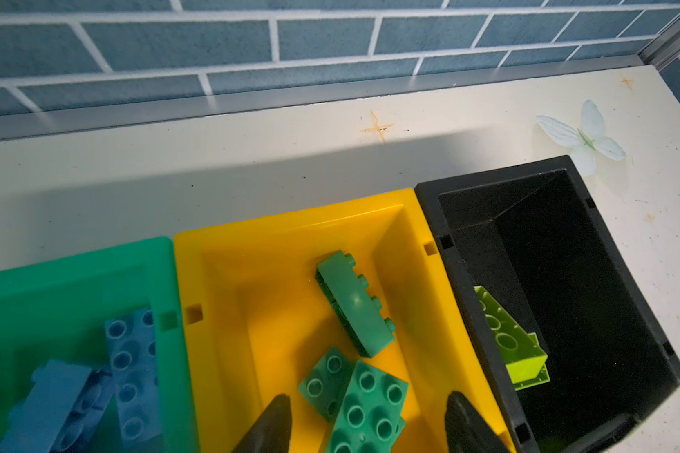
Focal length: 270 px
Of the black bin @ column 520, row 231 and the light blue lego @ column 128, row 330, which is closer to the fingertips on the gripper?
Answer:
light blue lego
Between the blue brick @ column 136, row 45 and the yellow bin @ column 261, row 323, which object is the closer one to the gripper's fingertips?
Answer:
yellow bin
